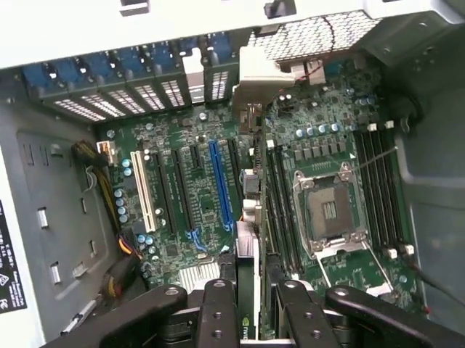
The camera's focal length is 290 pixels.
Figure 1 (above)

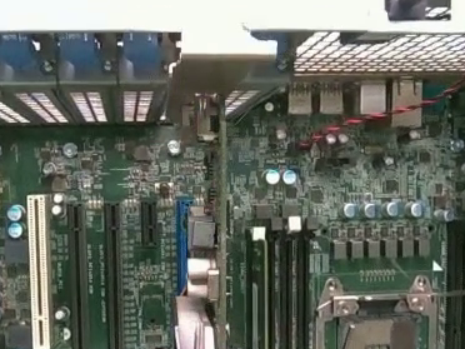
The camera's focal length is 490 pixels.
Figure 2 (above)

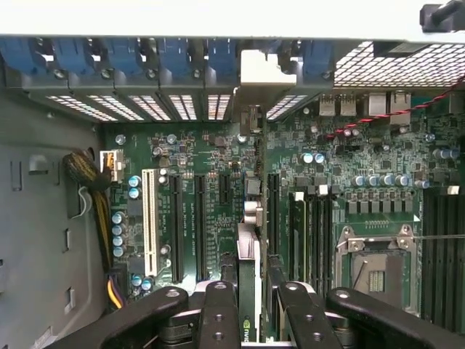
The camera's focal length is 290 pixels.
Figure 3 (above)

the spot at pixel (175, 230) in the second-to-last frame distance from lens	27.8 cm
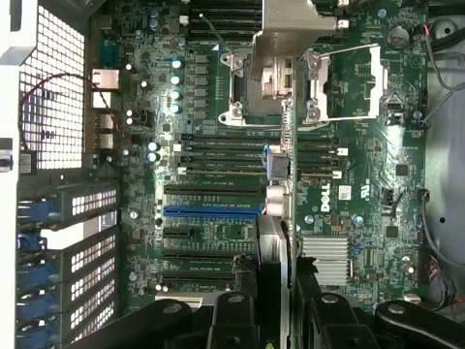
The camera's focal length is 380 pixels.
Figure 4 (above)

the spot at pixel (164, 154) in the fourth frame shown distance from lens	36.2 cm
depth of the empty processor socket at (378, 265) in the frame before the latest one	25.3 cm
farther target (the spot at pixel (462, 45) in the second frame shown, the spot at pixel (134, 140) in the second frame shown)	the spot at pixel (134, 140) in the second frame shown
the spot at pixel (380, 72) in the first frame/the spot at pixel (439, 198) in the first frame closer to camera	the spot at pixel (439, 198) in the first frame
